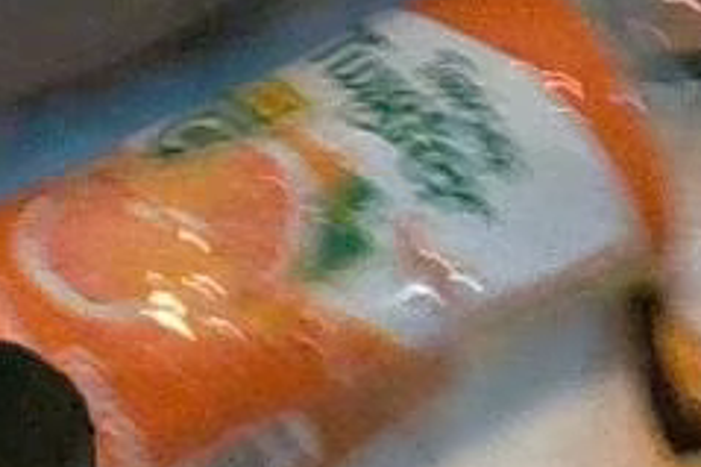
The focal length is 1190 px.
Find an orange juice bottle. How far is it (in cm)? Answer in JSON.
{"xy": [265, 274], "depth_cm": 13.7}
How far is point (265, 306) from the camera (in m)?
0.14
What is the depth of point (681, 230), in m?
0.16
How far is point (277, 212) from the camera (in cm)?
13.9
